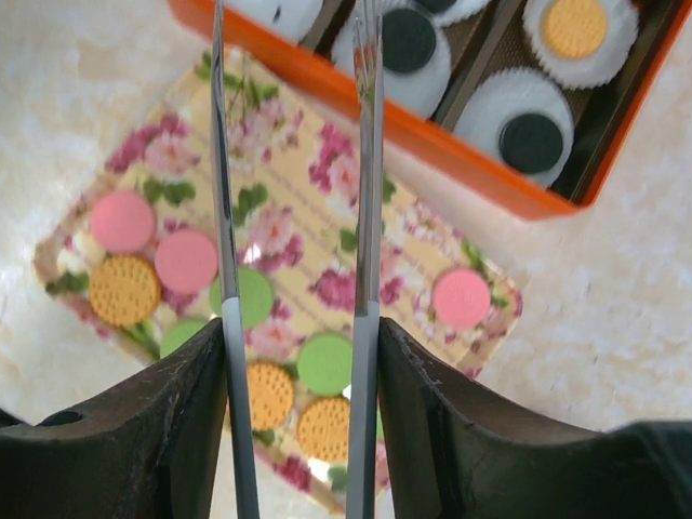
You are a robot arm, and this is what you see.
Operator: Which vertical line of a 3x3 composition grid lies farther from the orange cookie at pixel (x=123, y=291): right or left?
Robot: right
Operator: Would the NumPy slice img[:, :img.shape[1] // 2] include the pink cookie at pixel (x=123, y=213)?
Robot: yes
